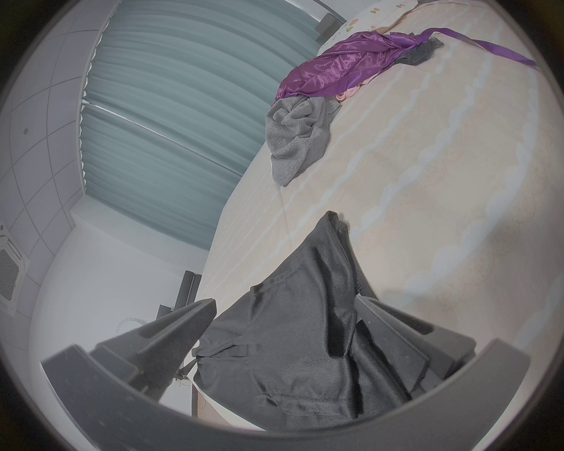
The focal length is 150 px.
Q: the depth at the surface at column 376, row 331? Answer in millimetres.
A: 62 millimetres
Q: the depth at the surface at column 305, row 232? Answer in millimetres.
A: 215 millimetres
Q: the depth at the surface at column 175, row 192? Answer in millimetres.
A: 1682 millimetres
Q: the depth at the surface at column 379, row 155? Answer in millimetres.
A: 149 millimetres
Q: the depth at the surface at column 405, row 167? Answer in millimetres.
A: 117 millimetres
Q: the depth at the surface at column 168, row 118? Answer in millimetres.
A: 1076 millimetres
